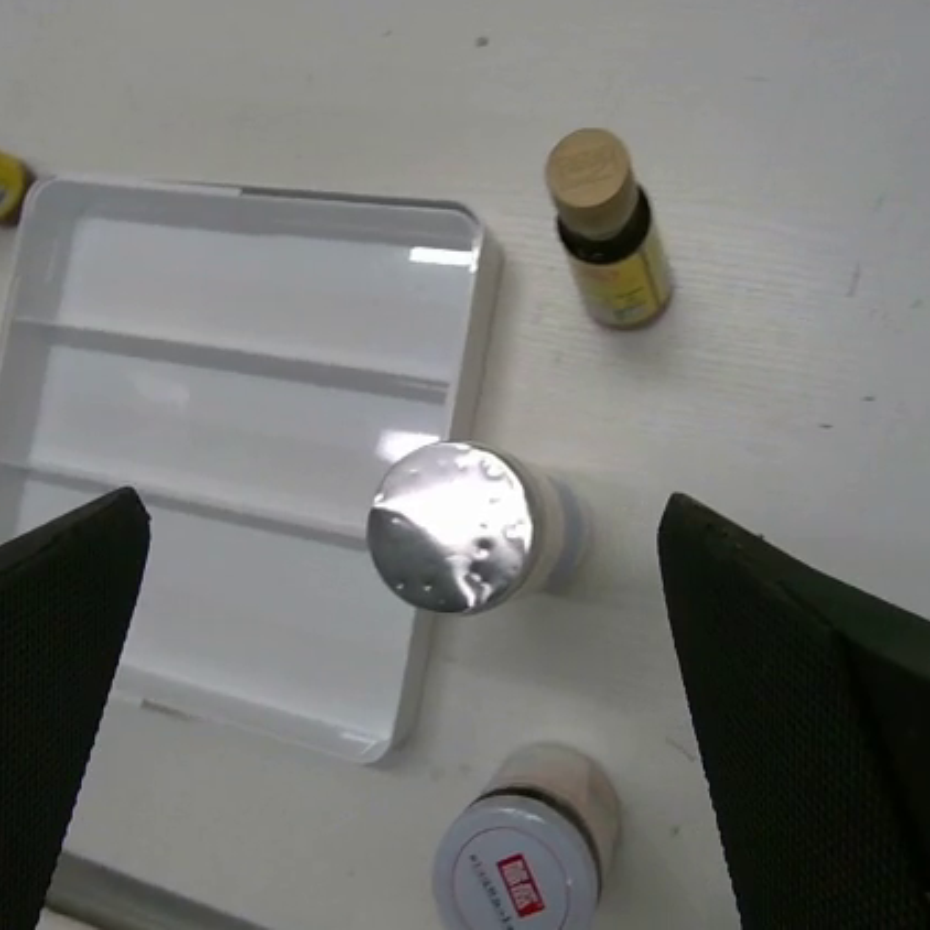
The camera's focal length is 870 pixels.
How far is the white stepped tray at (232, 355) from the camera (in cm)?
46.4
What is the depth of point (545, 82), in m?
0.452
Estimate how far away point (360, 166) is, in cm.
47.9
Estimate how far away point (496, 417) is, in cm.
43.8
